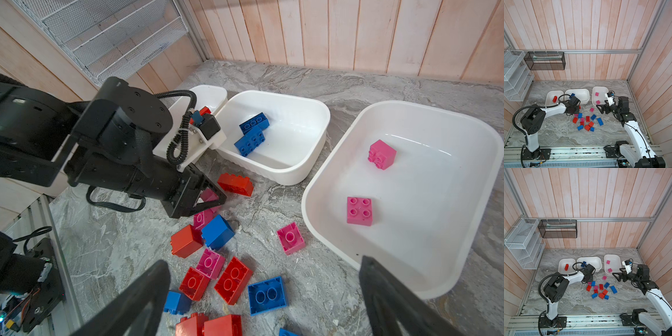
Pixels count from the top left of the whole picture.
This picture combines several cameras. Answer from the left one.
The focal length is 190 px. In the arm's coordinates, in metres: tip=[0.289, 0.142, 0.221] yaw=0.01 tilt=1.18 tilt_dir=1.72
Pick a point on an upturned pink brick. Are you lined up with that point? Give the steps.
Upturned pink brick: at (291, 238)
Spot straight below the gripper: (308, 306)
Offset right in the picture ~ -0.013 m
Offset up in the picture ~ 0.077 m
Picture right, in the arm's axes = (cos(yaw), sin(yaw)) = (cos(0.01), sin(0.01)) = (1.000, 0.010)
Picture up, in the arm's axes = (-sin(yaw), cos(yaw)) = (-0.010, 1.000)
Move = offset right * picture right + offset up * picture up = -0.013 * (1.000, 0.010) + 0.077 * (-0.010, 1.000) = (-0.014, 0.077) m
Target = tip + move = (0.289, 0.142) + (-0.014, 0.077) = (0.275, 0.219) m
Distance to move = sqrt((-0.014)**2 + 0.077**2) = 0.078 m
Lined up (within 0.02 m)? 0.078 >= 0.02, so no
